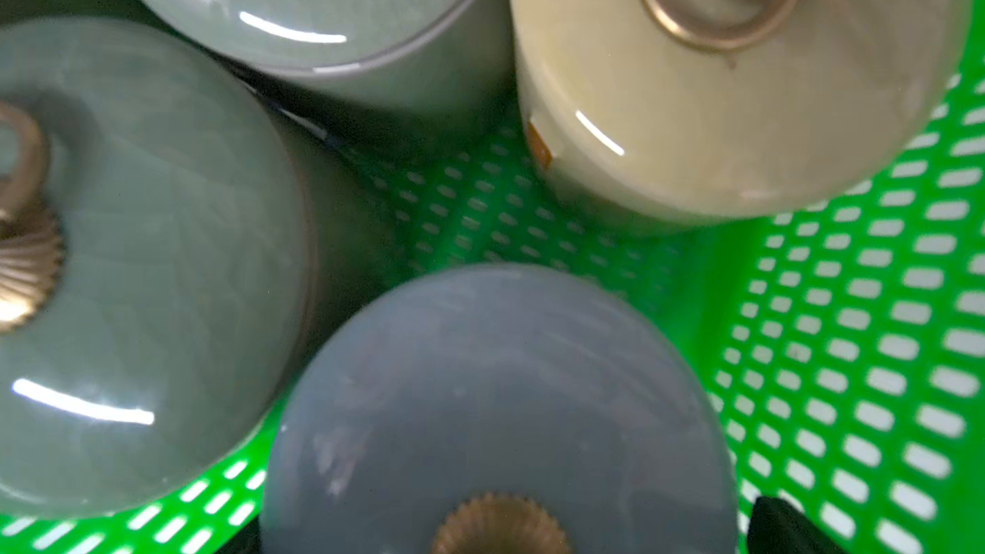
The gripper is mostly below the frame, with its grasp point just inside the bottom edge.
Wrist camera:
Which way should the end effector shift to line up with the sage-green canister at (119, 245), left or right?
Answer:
left
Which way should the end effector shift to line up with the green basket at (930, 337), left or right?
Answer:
right
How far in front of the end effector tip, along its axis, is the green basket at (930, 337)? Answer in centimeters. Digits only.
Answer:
1.7
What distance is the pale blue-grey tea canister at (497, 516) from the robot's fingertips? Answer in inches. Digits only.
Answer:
1.6
